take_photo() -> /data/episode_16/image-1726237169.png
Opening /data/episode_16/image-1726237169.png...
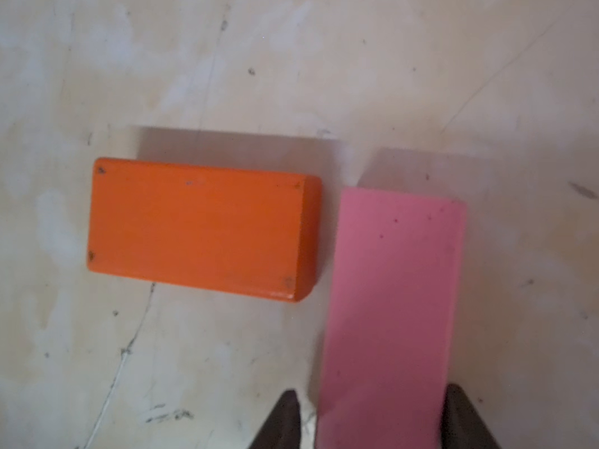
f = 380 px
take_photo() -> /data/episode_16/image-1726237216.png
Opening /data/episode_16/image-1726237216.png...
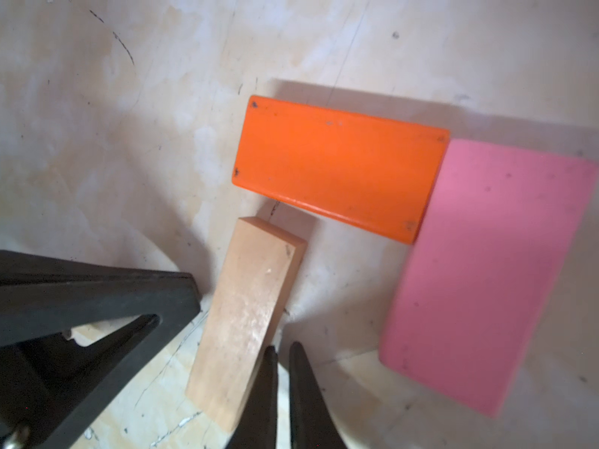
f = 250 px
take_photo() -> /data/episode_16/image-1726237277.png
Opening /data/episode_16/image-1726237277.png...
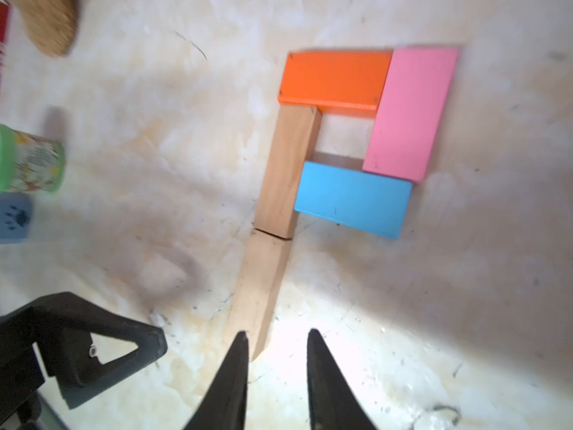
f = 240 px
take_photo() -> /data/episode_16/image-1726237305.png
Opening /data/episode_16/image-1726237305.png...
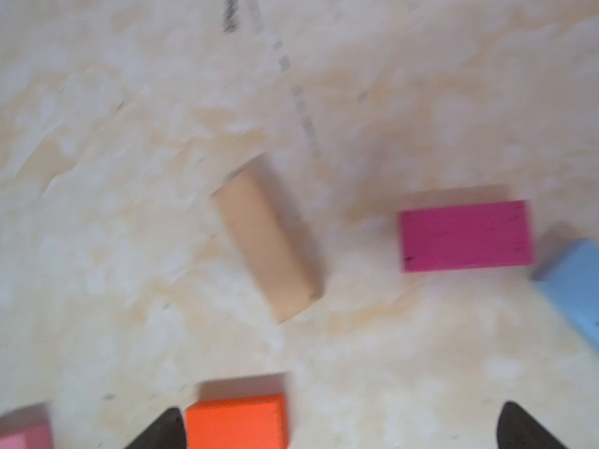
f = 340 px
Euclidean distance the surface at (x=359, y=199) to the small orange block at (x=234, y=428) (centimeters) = 12.6
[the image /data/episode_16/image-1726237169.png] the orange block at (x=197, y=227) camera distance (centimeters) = 10.1
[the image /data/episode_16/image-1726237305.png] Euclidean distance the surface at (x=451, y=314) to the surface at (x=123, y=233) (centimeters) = 19.2
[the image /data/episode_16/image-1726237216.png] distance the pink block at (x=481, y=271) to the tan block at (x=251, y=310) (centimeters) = 6.7
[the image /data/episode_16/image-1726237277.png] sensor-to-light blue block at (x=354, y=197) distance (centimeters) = 13.2
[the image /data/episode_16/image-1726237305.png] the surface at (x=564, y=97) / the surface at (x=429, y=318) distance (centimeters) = 12.9
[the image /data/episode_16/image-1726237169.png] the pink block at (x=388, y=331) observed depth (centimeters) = 8.5
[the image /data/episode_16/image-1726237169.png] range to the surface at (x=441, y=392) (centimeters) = 8.2
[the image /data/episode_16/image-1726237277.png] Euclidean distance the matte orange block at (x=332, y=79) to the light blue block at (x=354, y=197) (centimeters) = 6.4
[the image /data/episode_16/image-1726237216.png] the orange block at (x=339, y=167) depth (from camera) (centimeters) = 7.4
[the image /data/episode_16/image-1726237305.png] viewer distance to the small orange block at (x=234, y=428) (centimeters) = 17.0
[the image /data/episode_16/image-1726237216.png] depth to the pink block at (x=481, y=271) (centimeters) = 6.5
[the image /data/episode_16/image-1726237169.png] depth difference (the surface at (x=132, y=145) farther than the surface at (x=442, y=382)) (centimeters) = 4.3
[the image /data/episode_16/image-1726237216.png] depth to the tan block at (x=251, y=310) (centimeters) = 8.9
